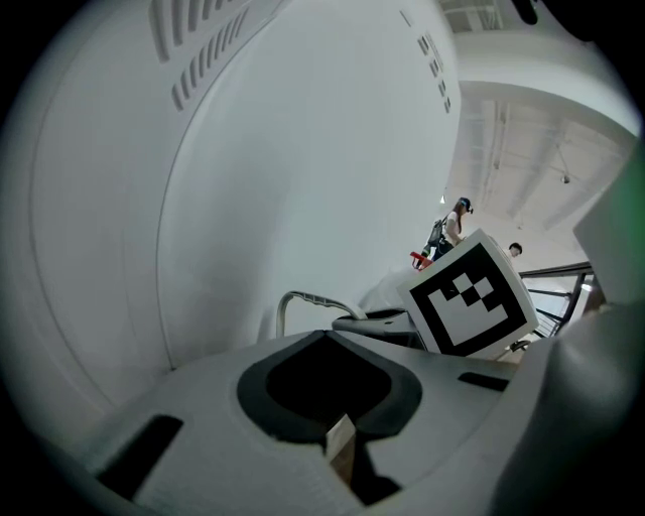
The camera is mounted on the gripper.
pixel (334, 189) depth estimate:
12.2 inches.
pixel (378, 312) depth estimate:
7.3 inches.
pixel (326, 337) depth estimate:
3.7 inches.
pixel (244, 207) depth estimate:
8.5 inches.
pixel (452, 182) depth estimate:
136.1 inches.
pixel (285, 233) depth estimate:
11.1 inches.
